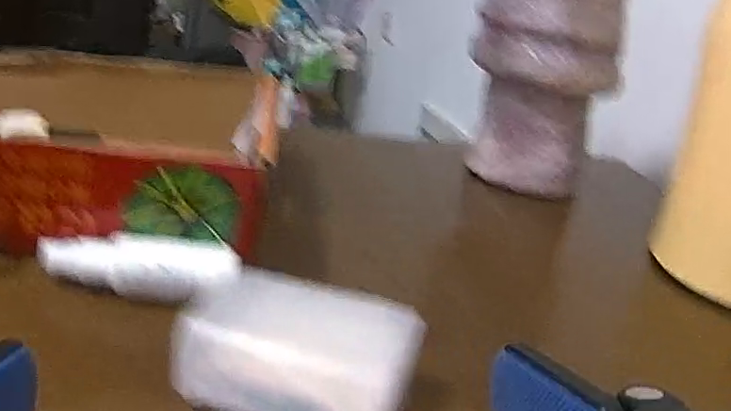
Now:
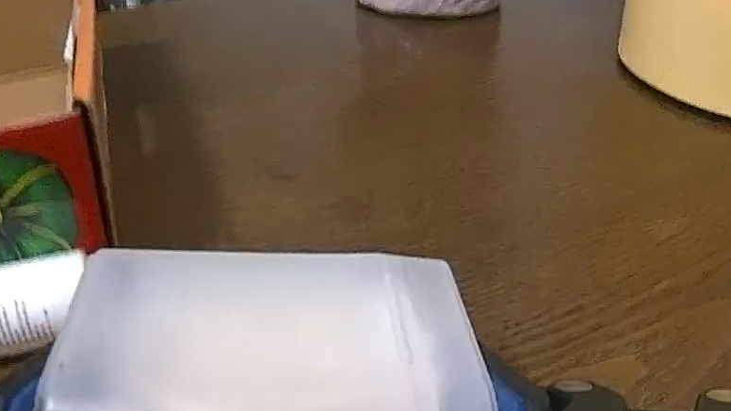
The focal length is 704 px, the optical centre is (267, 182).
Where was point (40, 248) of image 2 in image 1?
[211, 242]
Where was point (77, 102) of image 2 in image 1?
[266, 161]
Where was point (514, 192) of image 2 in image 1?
[530, 308]
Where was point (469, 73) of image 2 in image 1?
[531, 233]
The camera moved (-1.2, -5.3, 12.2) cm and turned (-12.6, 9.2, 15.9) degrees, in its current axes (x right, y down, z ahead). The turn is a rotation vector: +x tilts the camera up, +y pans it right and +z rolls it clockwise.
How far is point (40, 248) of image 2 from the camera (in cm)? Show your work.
Same point in image 1: (211, 242)
Lens distortion: too large to triangulate
Depth by eye ≈ 22.4 cm
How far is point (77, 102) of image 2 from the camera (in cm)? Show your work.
Same point in image 1: (266, 161)
Lens distortion: small
Corrected for the turn = (266, 161) rotated by (12.6, -9.2, -15.9) degrees = (123, 20)
Parallax in y = 20 − 102 = -82 px
Pixels from centre = 20 − 182 = -162 px
Depth = (focal length × move down − pixels from centre × move ahead) / parallax = (704 × (-5.3) − (-162) × 12.2) / (-82) = (-3731.2 − (-1976.4)) / (-82) = -1754.8 / (-82) = 21.4 cm
